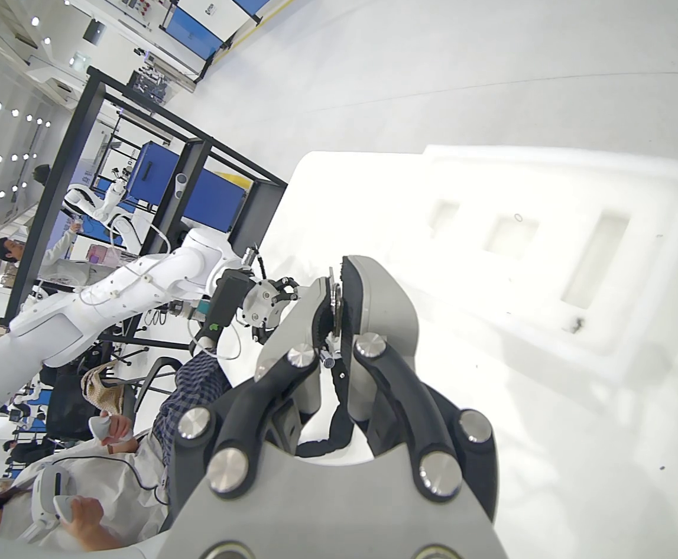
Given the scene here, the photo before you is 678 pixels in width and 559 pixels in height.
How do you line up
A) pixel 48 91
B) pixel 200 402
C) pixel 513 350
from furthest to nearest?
pixel 48 91 > pixel 200 402 > pixel 513 350

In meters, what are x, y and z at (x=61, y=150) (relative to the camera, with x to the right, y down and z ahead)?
(-0.769, -0.356, 0.734)

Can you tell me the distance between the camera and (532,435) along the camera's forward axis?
10.76 inches

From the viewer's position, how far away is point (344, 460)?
41.3 cm

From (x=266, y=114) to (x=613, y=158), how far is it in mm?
2879

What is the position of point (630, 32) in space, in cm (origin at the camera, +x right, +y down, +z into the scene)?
(94.4, -80.1, 75.3)

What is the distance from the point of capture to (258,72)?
311.1cm

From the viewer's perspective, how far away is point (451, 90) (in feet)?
3.943

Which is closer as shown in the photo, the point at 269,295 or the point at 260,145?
the point at 269,295

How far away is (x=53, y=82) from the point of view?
4440 mm

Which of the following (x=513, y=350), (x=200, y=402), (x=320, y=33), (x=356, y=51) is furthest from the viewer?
(x=320, y=33)

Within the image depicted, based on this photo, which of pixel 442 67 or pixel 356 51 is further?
pixel 356 51

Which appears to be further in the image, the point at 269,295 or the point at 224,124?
the point at 224,124

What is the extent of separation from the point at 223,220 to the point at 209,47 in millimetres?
4083

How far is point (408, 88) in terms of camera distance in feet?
4.570

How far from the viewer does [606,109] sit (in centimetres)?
77.5

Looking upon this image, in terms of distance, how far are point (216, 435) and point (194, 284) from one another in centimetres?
46.2

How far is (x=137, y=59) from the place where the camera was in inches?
179.60

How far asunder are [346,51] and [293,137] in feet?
2.276

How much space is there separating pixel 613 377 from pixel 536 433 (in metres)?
0.097

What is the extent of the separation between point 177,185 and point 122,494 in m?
0.984

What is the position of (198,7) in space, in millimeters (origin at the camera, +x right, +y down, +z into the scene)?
(-1976, -3793, 3655)

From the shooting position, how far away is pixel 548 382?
0.276 meters
